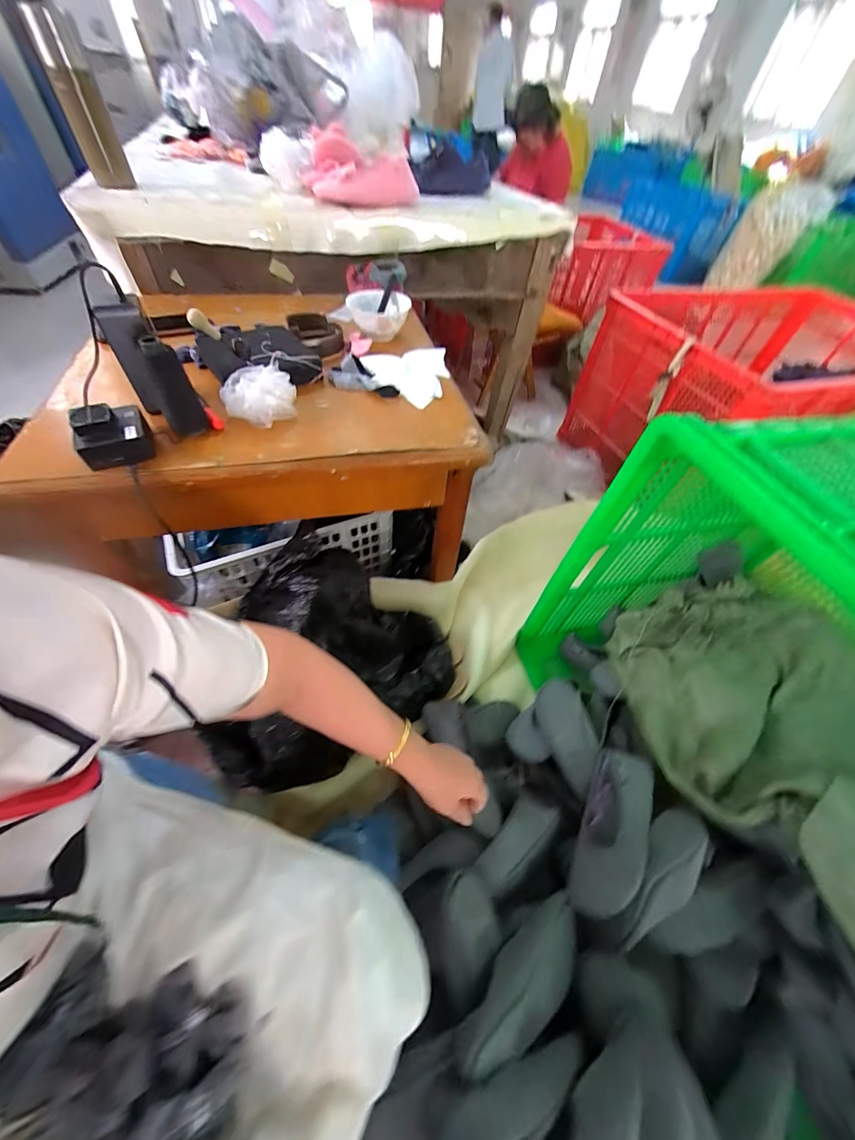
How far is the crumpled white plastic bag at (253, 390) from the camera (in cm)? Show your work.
Endpoints: (219, 394), (296, 394)
Actual size ≈ 11.1 cm
Apparent size = 296 - 219 = 77 px
Focal length ≈ 360 px
Distance from the camera = focal length * actual size / apparent size = 360 * 11.1 / 77 = 51.9 cm
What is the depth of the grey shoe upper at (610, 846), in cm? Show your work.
Endpoints: (632, 754), (596, 921)
Actual size ≈ 27.3 cm
Apparent size = sqrt((632 - 596)^2 + (921 - 754)^2) = 171 px
Distance from the camera = focal length * actual size / apparent size = 360 * 27.3 / 171 = 57.5 cm
